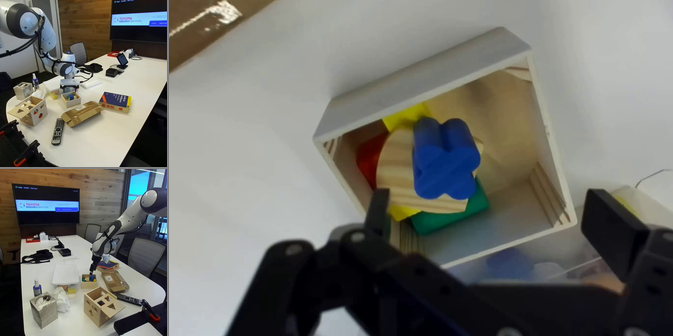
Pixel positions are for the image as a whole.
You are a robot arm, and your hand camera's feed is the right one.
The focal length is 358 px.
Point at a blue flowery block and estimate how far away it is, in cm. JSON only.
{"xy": [447, 169], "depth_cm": 20.5}
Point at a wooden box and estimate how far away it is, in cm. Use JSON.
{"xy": [421, 85], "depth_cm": 21.2}
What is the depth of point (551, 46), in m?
0.25
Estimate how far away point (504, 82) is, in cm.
25.8
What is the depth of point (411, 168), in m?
0.24
